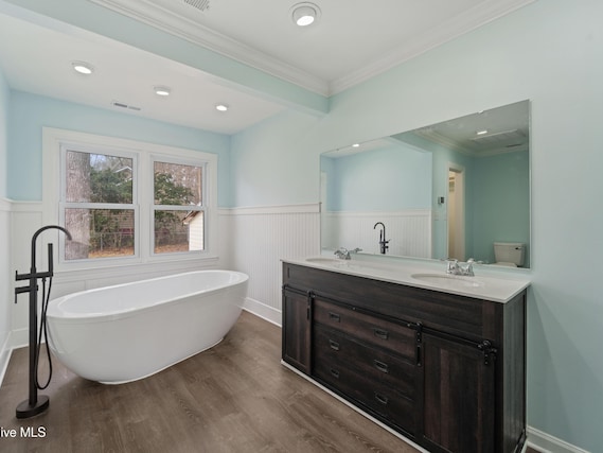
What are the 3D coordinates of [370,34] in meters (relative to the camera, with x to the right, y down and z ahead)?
(0.49, -1.38, 2.08)

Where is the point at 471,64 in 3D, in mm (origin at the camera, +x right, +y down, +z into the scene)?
(1112, -1069, 1942)

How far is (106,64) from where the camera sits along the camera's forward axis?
231 cm

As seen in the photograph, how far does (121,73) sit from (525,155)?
3.15 meters

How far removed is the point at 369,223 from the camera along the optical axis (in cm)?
258

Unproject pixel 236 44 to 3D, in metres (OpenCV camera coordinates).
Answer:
(-0.49, -1.37, 2.12)

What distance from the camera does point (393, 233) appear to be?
240 centimetres

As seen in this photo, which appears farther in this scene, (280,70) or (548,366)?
(280,70)

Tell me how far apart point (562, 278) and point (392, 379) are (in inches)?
42.9

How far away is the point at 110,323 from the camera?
1.96 meters

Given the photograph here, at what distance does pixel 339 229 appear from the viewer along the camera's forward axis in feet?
9.23

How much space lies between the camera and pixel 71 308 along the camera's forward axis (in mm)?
2366

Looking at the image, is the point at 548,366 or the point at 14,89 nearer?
the point at 548,366

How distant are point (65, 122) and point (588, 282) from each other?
454 cm

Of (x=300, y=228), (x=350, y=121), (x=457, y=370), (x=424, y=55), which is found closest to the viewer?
(x=457, y=370)

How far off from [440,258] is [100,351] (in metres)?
2.53

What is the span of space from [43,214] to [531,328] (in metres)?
4.27

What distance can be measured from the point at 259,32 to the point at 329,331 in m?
2.23

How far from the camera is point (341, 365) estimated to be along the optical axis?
206 cm

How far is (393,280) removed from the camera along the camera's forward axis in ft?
5.71

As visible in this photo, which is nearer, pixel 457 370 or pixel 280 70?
pixel 457 370

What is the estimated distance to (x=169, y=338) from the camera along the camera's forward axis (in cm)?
233

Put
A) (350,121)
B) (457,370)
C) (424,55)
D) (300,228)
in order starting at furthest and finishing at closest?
(300,228), (350,121), (424,55), (457,370)
